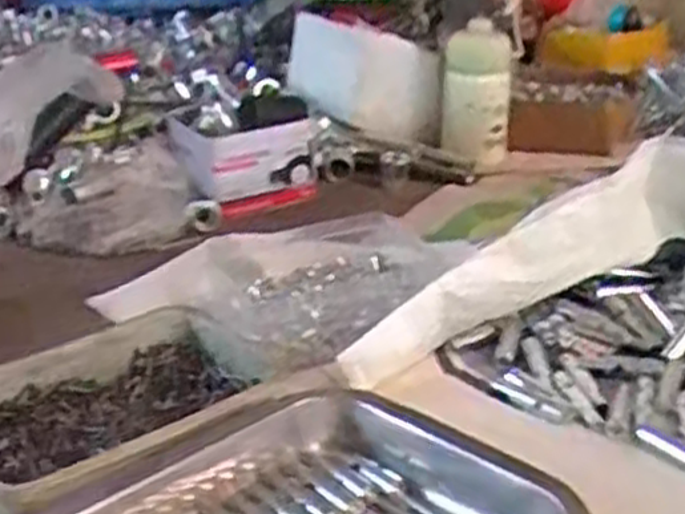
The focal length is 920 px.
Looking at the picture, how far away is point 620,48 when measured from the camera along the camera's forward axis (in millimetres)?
1115

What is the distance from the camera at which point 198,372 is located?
56.2cm

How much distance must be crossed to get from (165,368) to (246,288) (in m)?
0.111

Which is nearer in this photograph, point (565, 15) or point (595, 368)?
point (595, 368)

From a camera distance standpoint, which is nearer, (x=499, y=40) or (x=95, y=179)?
(x=95, y=179)

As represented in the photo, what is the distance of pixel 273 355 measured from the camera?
583 mm

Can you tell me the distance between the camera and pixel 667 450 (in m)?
0.498

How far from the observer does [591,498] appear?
46.5 cm

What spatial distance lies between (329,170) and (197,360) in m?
0.385

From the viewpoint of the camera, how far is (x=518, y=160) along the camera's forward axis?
3.018ft

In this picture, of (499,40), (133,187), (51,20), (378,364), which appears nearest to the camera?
(378,364)

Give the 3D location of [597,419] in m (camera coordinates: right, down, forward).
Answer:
(0.146, 0.092, 0.529)

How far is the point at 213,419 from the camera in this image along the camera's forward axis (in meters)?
0.476

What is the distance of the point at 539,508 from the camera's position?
0.426m

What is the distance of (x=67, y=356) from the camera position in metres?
0.545

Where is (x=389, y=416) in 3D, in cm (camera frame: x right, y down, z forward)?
(2.4, 8.3, 48.6)

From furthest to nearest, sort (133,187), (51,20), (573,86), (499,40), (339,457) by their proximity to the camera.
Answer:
(51,20) → (573,86) → (499,40) → (133,187) → (339,457)

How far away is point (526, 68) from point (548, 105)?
0.145 m

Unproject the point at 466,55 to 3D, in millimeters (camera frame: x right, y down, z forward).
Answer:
(124, -203, 925)

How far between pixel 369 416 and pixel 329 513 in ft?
0.194

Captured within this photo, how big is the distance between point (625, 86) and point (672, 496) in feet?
2.283

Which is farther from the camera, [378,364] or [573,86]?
[573,86]

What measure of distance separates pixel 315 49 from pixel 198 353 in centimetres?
52.1
